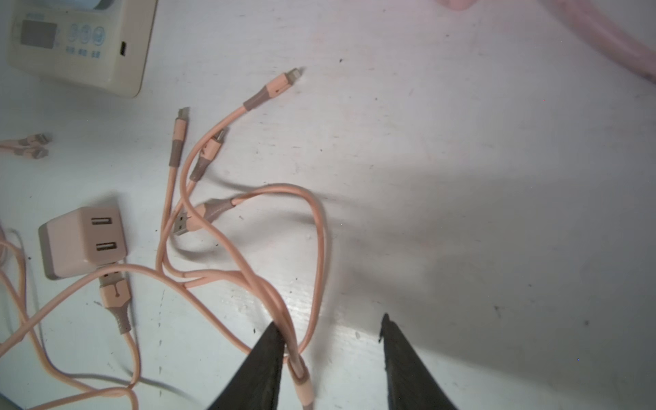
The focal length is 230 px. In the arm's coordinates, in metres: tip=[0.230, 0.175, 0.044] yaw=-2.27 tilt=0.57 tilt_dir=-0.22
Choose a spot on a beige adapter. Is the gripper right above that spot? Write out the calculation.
Beige adapter: pixel (83, 241)
Spot straight below the gripper: (350, 301)
Gap right in the picture ~ -0.179 m
Gap up in the picture ~ 0.027 m
Picture right, in the arm's axes = (cos(yaw), sin(yaw)) = (cos(-2.27), sin(-2.27)) = (-0.644, -0.765)
Picture up, in the arm's axes = (-sin(yaw), cos(yaw)) = (0.765, -0.644)
Move = gap right * picture right + gap up * picture up = -0.179 * (-0.644, -0.765) + 0.027 * (0.765, -0.644) = (0.136, 0.120) m
Target = tip + move = (0.230, 0.175) + (0.136, 0.120) = (0.366, 0.295) m
Length of the move = sqrt(0.136**2 + 0.120**2) = 0.181 m
Lined up (within 0.02 m)? 0.181 >= 0.02, so no
